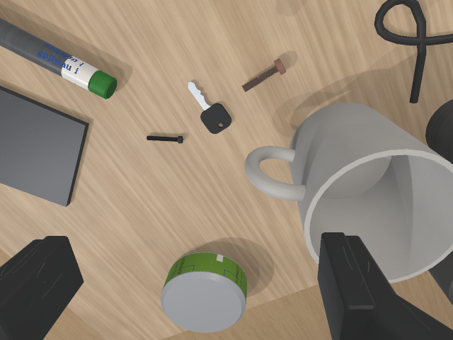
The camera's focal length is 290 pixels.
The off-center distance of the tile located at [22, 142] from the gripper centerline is 179 millimetres to the left.
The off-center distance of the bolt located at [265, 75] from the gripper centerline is 23 millimetres to the right.
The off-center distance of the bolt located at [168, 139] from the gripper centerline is 57 millimetres to the left.
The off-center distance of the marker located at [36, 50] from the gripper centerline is 136 millimetres to the left.
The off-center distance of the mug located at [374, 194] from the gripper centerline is 118 millimetres to the right.
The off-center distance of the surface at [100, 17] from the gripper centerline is 94 millimetres to the left.
